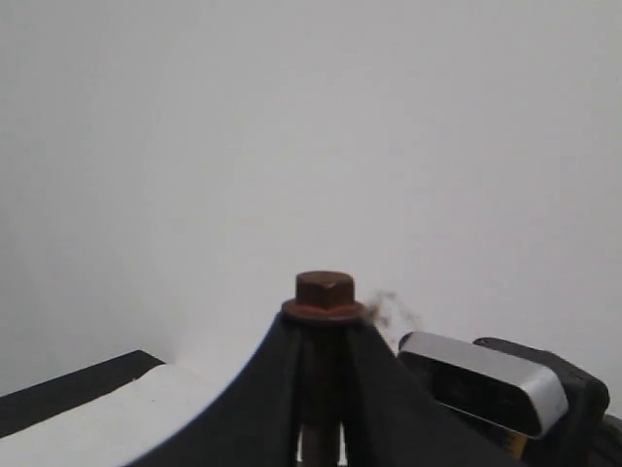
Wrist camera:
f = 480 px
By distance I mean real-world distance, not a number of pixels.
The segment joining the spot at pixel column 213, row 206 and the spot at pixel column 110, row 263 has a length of ten inches.
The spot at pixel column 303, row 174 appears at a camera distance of twenty-nine inches.
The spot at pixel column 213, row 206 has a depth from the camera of thirty-two inches.
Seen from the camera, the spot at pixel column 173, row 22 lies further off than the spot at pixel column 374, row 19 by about five inches.
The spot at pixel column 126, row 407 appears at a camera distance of twenty-seven inches.
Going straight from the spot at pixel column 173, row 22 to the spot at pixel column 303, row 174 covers thirteen inches.
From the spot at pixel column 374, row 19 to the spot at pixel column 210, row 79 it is eleven inches.
